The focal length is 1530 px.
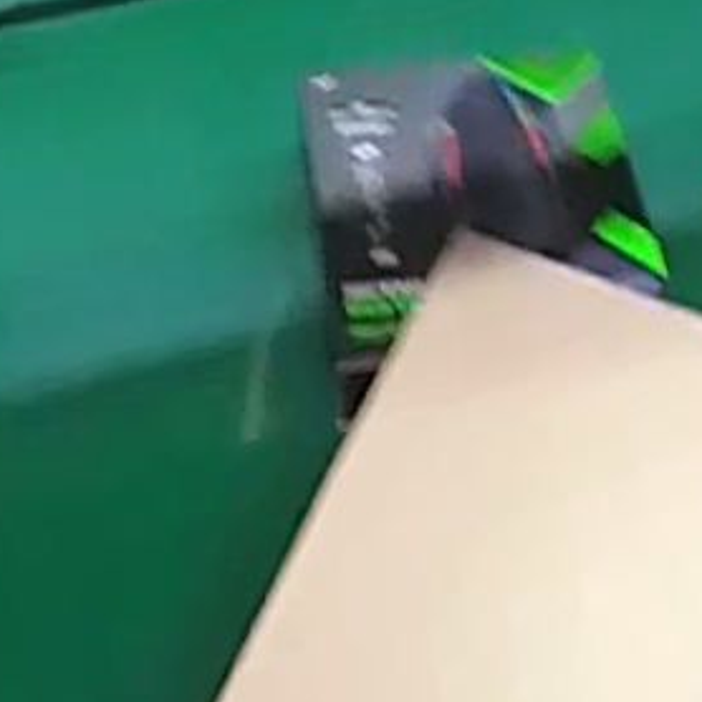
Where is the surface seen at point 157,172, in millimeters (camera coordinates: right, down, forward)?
(-101, -94, 801)

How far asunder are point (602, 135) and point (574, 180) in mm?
33

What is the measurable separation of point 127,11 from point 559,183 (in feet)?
0.995

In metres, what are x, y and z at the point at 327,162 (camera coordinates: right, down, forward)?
(-0.012, -0.095, 0.770)

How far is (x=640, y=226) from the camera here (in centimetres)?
73.9

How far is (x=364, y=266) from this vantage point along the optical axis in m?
0.715

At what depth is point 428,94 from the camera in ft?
2.570

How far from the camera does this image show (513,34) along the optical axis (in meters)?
1.003

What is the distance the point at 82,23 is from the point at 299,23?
0.138 metres

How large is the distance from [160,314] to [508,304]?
0.167 m

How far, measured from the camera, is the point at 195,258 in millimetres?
754

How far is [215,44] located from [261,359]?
0.274 metres

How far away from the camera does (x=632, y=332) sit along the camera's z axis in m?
0.699

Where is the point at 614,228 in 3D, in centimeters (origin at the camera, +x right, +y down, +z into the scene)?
(12.8, -6.0, 73.9)

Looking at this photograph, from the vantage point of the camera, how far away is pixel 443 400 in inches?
27.38

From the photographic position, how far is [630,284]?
74.3 cm

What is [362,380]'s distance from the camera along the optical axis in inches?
27.42
